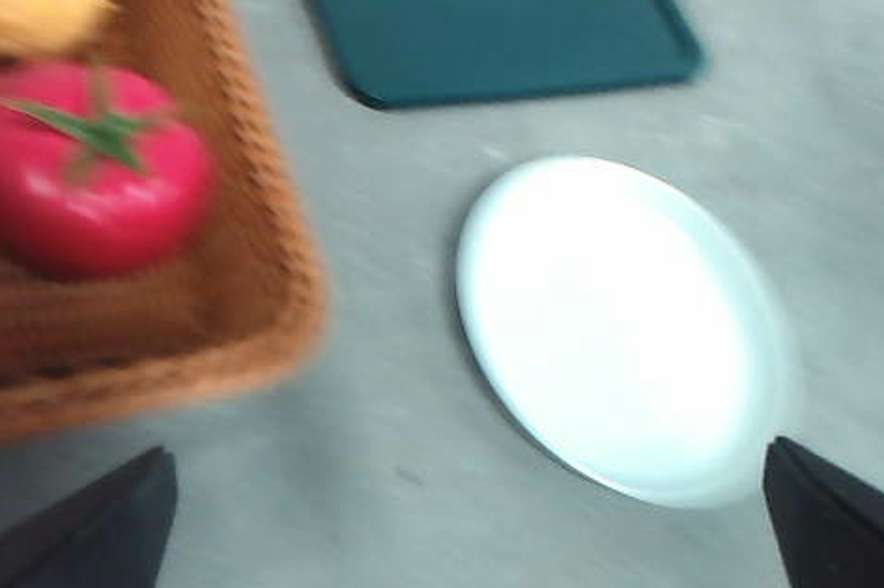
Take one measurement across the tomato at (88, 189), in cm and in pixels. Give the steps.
True size ≈ 7.5 cm
Edges: (88, 68), (88, 275)
Apparent size = 275 − 68 = 207 px
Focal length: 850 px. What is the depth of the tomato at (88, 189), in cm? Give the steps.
Distance from the camera = focal length × true size ÷ apparent size = 850 × 7.5 ÷ 207 = 30.8 cm
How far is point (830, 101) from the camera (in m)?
0.627
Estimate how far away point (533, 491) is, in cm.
38.3
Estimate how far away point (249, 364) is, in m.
0.296
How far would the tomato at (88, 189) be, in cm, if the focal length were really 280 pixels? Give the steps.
Distance from the camera = focal length × true size ÷ apparent size = 280 × 7.5 ÷ 207 = 10.1 cm
